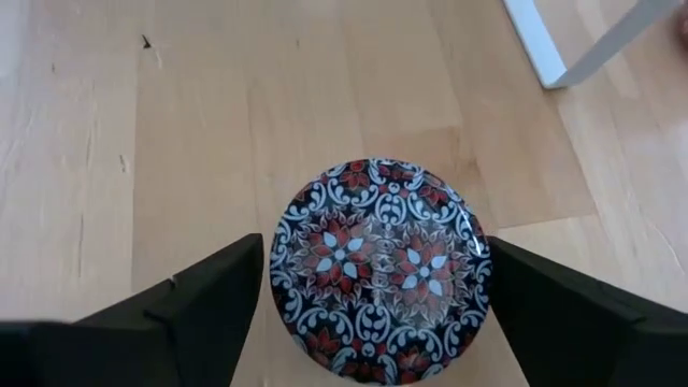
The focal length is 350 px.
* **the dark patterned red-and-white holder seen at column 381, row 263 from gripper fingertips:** 1.7 cm
